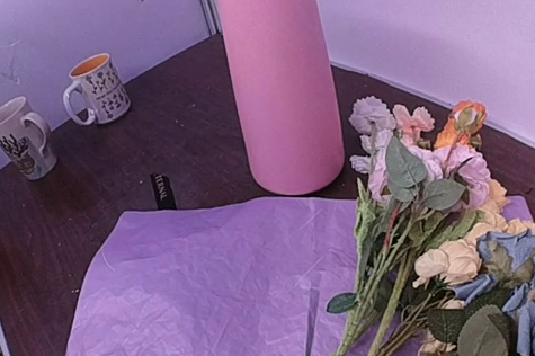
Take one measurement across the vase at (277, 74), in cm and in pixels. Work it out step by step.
Actual size ≈ 10.3 cm
Edge pixels: (232, 84), (329, 64)
Size in the image = sqrt((329 - 232)^2 + (84 - 64)^2) = 99 px
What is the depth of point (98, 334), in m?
0.380
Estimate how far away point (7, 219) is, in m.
0.571
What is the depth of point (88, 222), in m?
0.518
